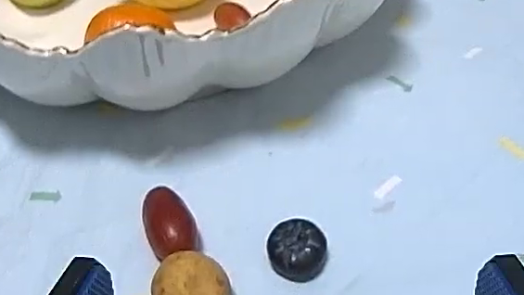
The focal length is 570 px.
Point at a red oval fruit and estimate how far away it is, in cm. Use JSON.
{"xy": [169, 224], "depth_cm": 19.6}
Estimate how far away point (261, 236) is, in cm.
20.9
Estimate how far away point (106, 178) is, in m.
0.23
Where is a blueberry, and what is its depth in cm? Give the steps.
Position in the image: (297, 246)
Edges: (296, 219), (296, 281)
Apparent size = 281 - 219 = 62 px
Physical size ~ 2.2 cm
Distance = focal length * physical size / apparent size = 570 * 2.2 / 62 = 20.2 cm
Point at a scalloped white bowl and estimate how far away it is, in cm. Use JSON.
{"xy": [34, 53], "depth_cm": 19.9}
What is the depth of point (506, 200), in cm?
21.7
